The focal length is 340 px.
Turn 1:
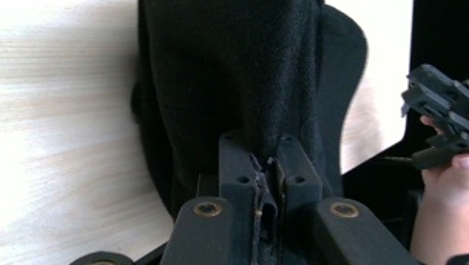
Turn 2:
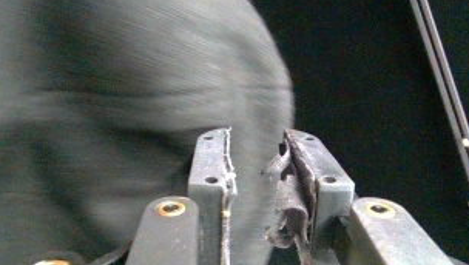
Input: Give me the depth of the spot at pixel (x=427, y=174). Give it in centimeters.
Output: Its depth is about 104.4 centimeters.
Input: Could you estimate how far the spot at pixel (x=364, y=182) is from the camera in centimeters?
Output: I'd estimate 113.2 centimeters.
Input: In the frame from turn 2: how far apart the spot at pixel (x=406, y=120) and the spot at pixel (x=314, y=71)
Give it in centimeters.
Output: Close to 32.7 centimeters.
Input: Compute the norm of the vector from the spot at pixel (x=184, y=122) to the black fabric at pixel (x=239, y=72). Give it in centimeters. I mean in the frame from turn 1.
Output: It comes to 4.8 centimeters.
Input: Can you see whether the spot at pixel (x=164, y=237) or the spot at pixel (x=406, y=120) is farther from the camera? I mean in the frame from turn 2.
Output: The spot at pixel (x=406, y=120) is more distant.
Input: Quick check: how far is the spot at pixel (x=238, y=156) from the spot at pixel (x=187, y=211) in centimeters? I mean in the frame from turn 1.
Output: I get 2.8 centimeters.
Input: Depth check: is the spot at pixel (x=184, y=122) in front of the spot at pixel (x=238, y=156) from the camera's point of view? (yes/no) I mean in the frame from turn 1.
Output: no
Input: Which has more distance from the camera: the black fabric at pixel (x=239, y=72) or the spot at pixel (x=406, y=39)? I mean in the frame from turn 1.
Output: The spot at pixel (x=406, y=39) is further away.
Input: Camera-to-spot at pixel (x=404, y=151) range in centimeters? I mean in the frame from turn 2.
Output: 106.1 centimeters from the camera.
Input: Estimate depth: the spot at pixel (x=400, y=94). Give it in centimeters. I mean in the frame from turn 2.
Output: The spot at pixel (x=400, y=94) sits about 103.7 centimeters away.
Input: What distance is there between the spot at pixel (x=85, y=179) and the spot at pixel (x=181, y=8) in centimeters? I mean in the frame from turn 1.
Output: I'd say 12.0 centimeters.
